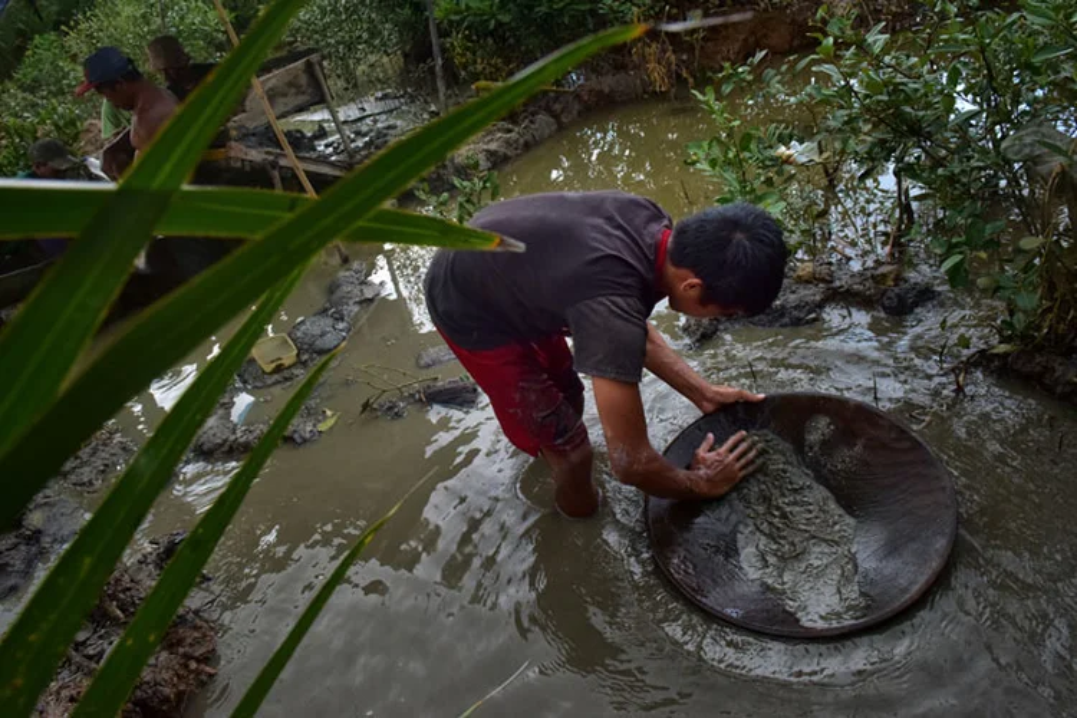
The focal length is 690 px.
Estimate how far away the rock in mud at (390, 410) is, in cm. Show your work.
Opposite edges: (373, 406), (407, 412)
Real size ≈ 17.9 cm
Size in pixels = √((407 − 373)² + (412 − 406)²) = 35 px
Depth = focal length × real size ÷ size in pixels = 690 × 17.9 ÷ 35 = 352.9 cm
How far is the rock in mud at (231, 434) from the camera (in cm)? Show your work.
Opposite edges: (196, 436), (262, 436)
Real size ≈ 33.9 cm
Size in pixels = 262 − 196 = 66 px
Depth = focal length × real size ÷ size in pixels = 690 × 33.9 ÷ 66 = 354.4 cm
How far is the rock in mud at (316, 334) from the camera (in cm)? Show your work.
Opposite edges: (288, 334), (348, 334)
Real size ≈ 38.0 cm
Size in pixels = 348 − 288 = 60 px
Depth = focal length × real size ÷ size in pixels = 690 × 38.0 ÷ 60 = 437.0 cm
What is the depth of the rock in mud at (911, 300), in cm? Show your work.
Opposite edges: (878, 306), (936, 290)
Real size ≈ 28.5 cm
Size in pixels = √((936 − 878)² + (306 − 290)²) = 60 px
Depth = focal length × real size ÷ size in pixels = 690 × 28.5 ÷ 60 = 327.8 cm
